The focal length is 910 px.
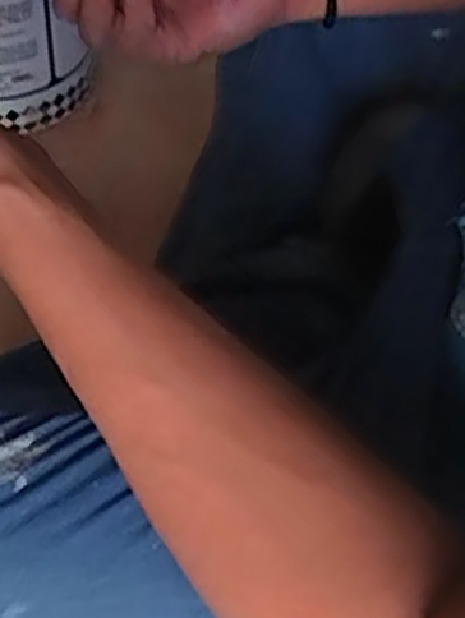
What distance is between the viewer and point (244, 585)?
305mm

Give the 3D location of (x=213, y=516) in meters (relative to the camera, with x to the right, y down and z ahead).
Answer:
(-0.006, 0.072, 0.311)

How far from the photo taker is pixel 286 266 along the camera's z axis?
0.570 m

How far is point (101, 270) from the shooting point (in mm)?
341

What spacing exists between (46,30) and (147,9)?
0.211 metres

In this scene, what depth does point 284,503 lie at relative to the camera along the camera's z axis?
1.023 ft

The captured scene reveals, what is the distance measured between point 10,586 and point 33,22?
1.555 ft

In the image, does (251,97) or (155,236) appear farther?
(155,236)

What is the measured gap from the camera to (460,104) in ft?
1.839

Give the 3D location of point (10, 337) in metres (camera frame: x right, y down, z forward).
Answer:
(-0.165, 0.021, 0.671)

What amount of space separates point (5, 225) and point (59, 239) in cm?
2.1

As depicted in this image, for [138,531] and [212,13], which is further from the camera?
[212,13]

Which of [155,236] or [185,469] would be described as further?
[155,236]

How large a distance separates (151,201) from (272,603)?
0.569 meters

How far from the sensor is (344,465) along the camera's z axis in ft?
1.059

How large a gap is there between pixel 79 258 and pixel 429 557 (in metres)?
0.164

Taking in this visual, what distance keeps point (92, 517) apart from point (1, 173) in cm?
13.4

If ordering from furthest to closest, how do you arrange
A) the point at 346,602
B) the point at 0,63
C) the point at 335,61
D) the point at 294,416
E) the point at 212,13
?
the point at 0,63 → the point at 335,61 → the point at 212,13 → the point at 294,416 → the point at 346,602

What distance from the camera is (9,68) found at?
0.700 meters

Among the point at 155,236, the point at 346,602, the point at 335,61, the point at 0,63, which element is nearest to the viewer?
the point at 346,602

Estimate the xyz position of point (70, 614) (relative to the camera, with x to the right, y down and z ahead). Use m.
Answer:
(-0.060, 0.115, 0.330)

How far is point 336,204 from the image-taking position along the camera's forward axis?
56.5 cm

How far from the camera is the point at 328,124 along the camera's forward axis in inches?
24.12
